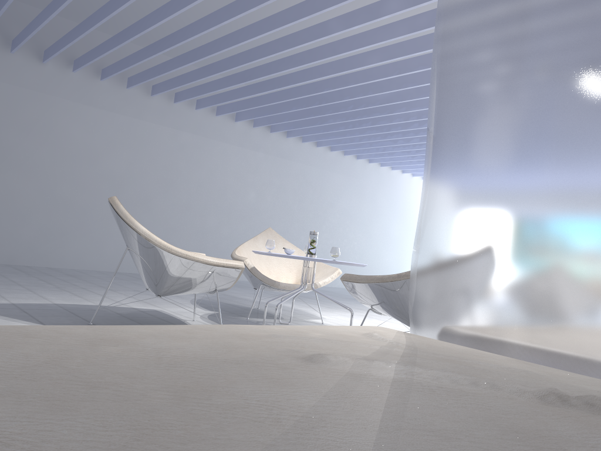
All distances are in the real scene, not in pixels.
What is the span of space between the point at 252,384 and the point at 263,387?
1cm

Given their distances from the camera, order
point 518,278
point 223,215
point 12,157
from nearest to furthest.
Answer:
point 518,278
point 12,157
point 223,215

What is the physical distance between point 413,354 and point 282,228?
794 cm

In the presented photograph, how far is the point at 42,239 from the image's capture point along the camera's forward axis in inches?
251

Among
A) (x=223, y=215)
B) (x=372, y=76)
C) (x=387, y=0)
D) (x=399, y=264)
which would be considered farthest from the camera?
(x=399, y=264)

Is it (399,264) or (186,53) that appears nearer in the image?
(186,53)

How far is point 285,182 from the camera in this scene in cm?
883

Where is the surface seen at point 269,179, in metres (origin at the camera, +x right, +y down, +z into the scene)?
(-0.51, -0.75, 8.61)

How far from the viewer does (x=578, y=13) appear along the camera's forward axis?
3.98 ft

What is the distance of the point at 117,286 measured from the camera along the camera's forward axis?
5.24m

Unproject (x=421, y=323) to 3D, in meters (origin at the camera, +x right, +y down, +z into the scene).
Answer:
(0.31, 0.25, 1.35)

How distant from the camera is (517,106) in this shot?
1.31m

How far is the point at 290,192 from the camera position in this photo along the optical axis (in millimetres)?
8911

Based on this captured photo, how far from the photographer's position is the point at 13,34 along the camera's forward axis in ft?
20.0

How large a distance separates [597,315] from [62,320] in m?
2.79

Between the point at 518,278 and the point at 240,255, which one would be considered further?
the point at 240,255

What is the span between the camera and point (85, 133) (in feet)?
21.8

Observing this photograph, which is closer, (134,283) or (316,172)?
(134,283)

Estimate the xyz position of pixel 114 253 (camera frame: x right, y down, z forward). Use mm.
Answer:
(-2492, 373, 6960)

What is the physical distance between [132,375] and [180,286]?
2.44 m

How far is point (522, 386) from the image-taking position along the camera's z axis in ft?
2.27

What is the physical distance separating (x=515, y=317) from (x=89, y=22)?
201 inches

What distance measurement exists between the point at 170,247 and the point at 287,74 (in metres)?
3.78
